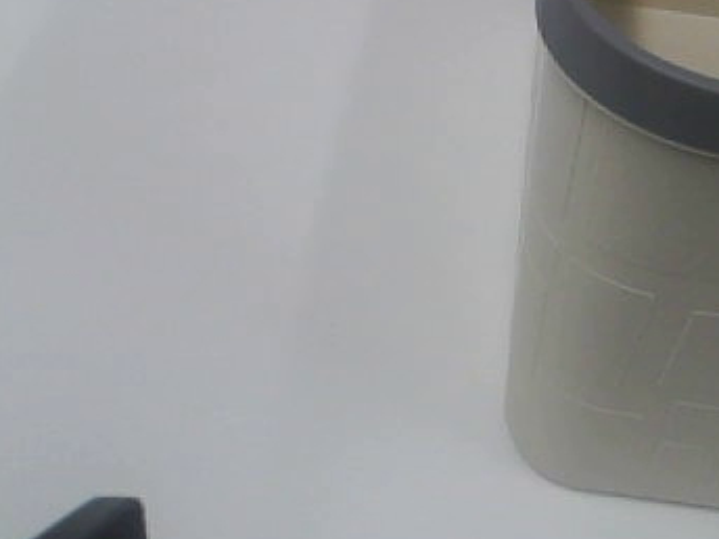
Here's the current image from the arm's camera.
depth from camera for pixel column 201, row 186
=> I'd estimate 18.8 in.
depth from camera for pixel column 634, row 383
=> I'd estimate 12.5 in.
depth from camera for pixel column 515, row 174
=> I'd estimate 19.2 in.
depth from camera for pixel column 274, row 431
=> I'd estimate 15.8 in.
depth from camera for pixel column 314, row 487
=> I'd estimate 15.2 in.
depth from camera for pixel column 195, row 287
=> I'd estimate 17.5 in.
